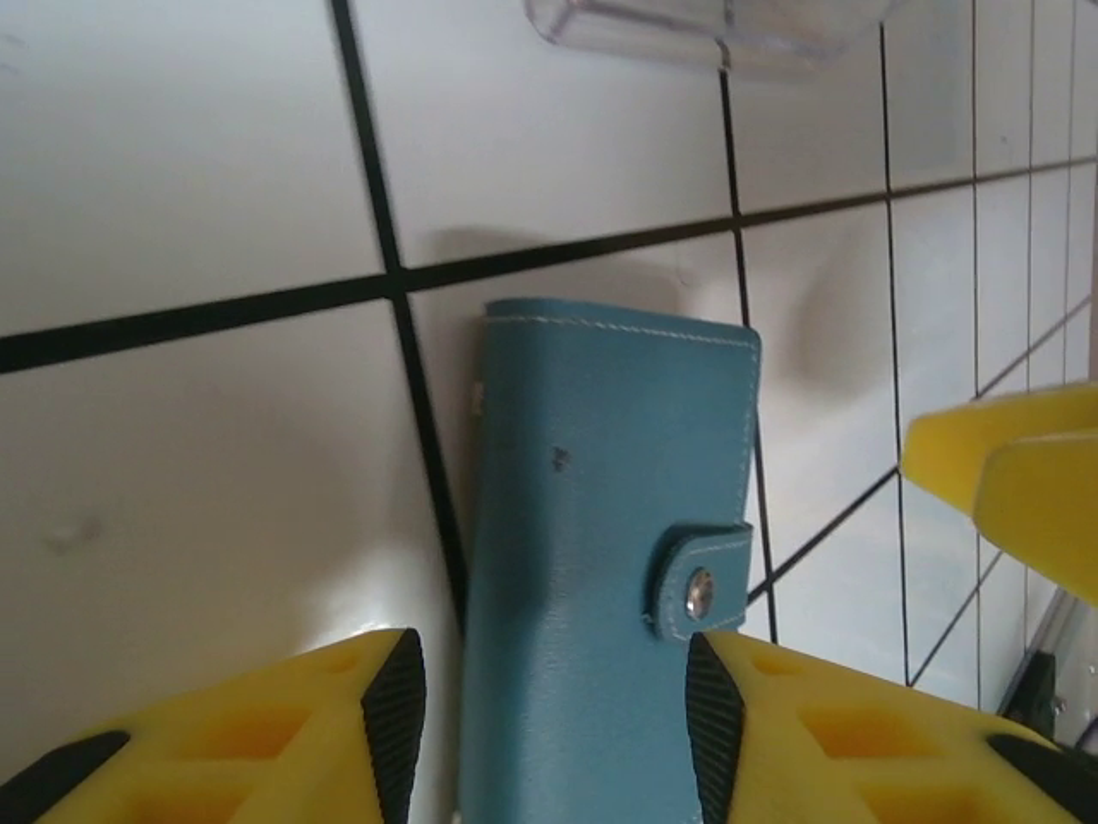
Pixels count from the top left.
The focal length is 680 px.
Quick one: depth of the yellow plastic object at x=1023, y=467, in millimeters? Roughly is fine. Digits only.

100

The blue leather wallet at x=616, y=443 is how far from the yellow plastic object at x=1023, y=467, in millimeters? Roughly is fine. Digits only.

61

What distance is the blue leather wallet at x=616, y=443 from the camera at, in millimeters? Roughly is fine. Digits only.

114

